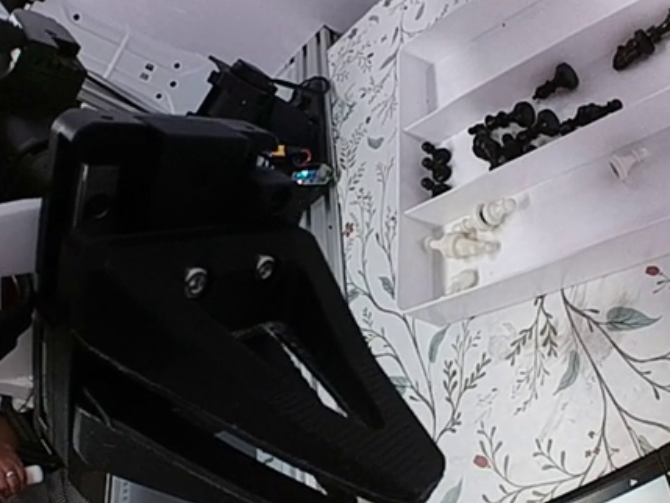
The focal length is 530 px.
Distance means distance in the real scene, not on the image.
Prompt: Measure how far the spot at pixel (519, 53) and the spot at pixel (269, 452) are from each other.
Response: 394 millimetres

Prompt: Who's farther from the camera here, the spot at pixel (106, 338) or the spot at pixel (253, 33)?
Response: the spot at pixel (253, 33)

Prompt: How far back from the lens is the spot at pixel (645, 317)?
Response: 248 millimetres

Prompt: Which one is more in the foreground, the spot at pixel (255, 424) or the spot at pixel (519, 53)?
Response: the spot at pixel (255, 424)

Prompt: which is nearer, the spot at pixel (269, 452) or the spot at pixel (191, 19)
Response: the spot at pixel (269, 452)

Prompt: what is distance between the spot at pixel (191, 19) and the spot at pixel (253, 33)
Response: 96 millimetres

